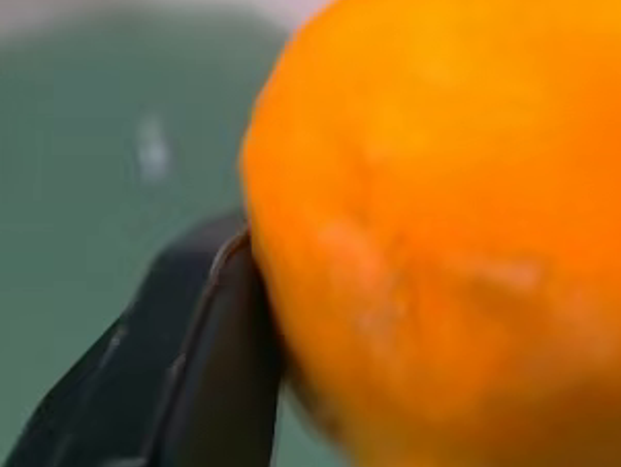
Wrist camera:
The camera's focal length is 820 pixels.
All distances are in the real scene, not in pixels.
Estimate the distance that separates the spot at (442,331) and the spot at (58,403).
0.031 m
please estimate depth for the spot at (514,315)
0.065 m
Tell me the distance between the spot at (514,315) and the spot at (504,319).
0.001 m
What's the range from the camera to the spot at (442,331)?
0.067 m
